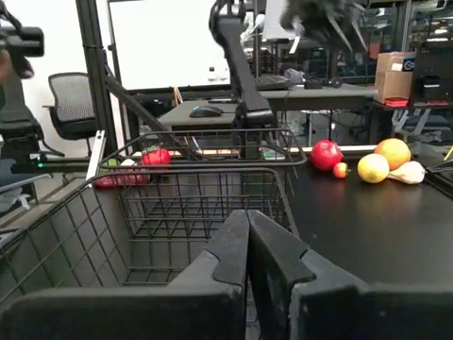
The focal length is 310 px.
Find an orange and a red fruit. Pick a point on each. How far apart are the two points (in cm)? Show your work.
Orange: at (393, 149), depth ≈ 64.8 cm
Red fruit: at (326, 154), depth ≈ 68.9 cm
Offset across the image ≈ 13.0 cm
Depth offset = 68.9 − 64.8 = 4.1 cm
Total distance = √(offset across the image² + depth offset²) = √(13.0² + 4.1²) = 13.6 cm
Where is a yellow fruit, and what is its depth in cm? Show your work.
Position in the image: (374, 168)
Opposite edges: (373, 154), (373, 182)
Span in pixels = 182 − 154 = 28 px
Physical span ≈ 5.8 cm
Depth = focal length × physical span ÷ span in pixels = 310 × 5.8 ÷ 28 = 64.2 cm
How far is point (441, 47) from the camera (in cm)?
228.2
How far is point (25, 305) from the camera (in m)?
0.035
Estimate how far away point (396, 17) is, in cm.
303.0
